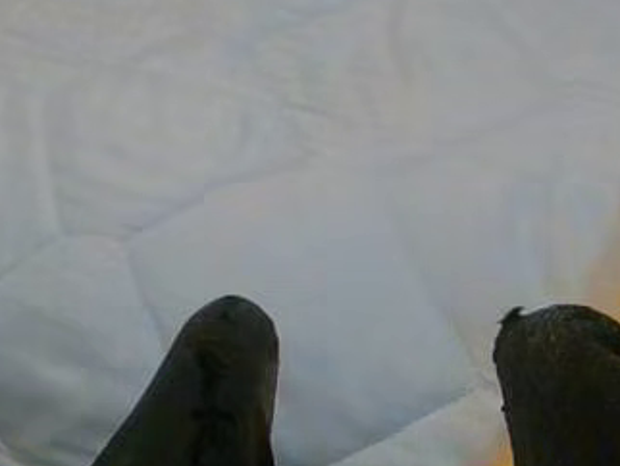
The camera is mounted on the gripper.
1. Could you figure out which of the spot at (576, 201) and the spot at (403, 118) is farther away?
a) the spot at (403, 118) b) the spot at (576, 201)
a
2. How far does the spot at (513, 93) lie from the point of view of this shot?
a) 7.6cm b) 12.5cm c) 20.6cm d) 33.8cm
d
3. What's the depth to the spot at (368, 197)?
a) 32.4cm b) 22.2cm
a
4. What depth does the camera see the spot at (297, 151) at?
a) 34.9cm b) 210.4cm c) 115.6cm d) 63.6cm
a
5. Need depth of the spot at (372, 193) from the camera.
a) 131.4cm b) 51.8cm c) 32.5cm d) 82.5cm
c
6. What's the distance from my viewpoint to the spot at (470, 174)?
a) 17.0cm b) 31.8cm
b
